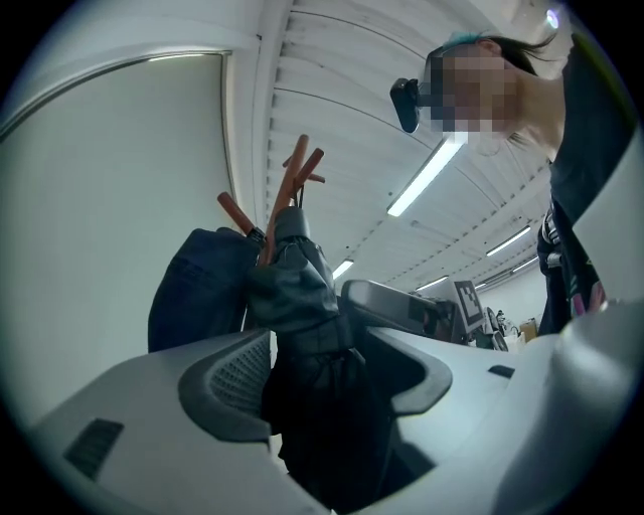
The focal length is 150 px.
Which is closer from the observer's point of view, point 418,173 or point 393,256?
point 418,173

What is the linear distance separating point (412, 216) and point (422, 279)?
11.047 feet

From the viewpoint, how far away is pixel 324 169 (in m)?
1.684

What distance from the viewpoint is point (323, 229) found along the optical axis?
271.3cm

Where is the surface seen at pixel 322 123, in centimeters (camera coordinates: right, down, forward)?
(0.4, -131.8, 120.7)

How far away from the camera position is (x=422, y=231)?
2598 mm

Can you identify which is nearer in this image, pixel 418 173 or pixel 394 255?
pixel 418 173

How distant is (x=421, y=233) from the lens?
265.8 cm

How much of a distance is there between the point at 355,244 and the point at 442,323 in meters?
3.025

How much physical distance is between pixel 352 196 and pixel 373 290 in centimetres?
213.4

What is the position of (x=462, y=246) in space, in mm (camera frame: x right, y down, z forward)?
(3430, -249, 2937)

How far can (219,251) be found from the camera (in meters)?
0.113

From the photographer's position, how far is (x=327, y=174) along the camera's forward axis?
173.9cm

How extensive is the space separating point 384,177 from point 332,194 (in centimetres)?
72.9

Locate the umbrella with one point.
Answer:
[312, 331]

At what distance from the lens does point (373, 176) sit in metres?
1.722

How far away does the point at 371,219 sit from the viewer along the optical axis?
242.1 cm

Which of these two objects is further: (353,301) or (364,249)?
(364,249)
